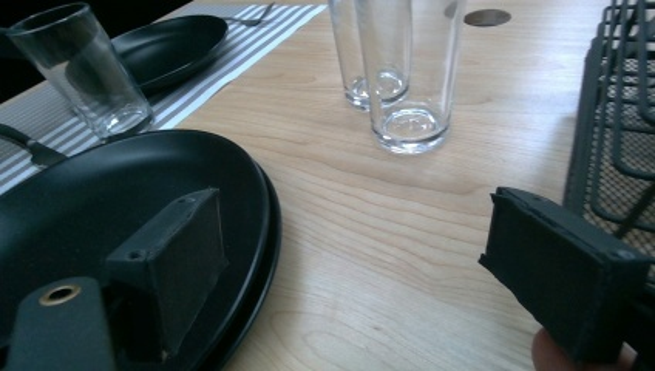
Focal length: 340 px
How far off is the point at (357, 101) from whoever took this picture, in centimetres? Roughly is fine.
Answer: It's roughly 29 cm from the lens.
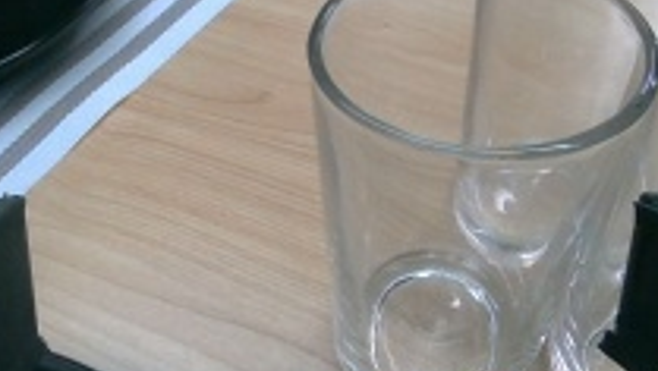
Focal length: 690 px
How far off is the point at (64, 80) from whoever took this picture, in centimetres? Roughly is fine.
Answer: It's roughly 30 cm from the lens.
